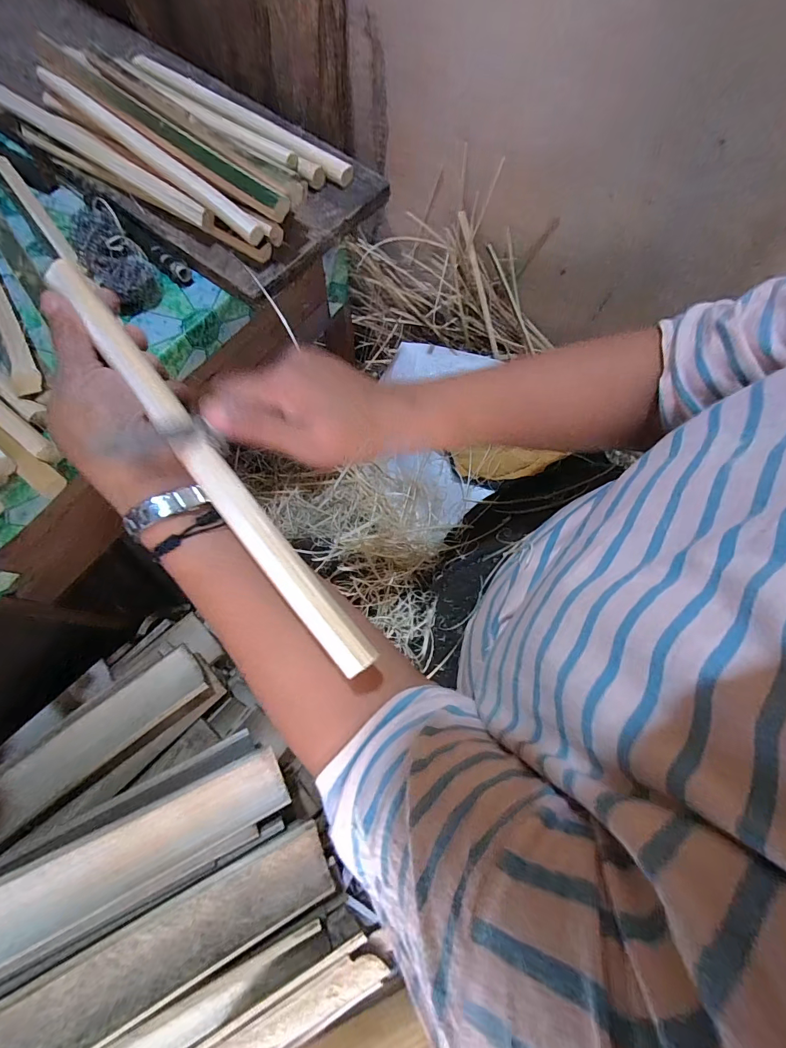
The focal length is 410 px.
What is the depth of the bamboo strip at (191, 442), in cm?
23.1
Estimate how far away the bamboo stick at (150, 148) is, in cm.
38.5
